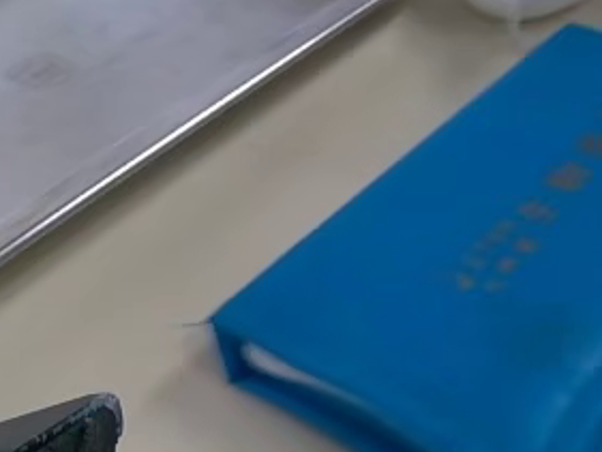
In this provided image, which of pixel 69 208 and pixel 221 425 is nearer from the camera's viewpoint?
pixel 221 425

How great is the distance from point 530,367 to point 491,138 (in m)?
0.083

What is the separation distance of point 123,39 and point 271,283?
176 millimetres

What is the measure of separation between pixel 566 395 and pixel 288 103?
155mm

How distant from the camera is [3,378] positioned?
0.649ft

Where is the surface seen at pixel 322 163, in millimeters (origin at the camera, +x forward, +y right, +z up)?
(256, 7, 18)

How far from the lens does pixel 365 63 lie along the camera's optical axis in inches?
11.87

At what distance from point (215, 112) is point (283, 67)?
0.034m

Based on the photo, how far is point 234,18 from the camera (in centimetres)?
34.1

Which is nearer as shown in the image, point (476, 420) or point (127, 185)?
point (476, 420)

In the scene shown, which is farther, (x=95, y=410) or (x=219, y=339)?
(x=219, y=339)

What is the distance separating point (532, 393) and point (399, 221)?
61 mm

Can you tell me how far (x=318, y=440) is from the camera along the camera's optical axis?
18.0 cm

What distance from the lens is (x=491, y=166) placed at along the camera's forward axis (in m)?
0.223

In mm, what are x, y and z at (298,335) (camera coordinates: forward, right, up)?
(180, 0, -23)

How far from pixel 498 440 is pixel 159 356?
8.5 cm

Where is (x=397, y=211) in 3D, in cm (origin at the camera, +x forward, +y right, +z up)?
(21.2, 2.4, 0.4)

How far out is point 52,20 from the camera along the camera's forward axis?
355 mm

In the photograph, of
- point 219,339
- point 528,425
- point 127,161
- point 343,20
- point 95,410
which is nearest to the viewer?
point 95,410

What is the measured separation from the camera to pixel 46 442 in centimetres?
7.9

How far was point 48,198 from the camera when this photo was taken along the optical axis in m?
0.225

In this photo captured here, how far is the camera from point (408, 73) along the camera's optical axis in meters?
0.293

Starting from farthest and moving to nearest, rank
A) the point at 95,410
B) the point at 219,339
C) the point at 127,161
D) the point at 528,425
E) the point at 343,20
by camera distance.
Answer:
the point at 343,20 > the point at 127,161 > the point at 219,339 > the point at 528,425 > the point at 95,410
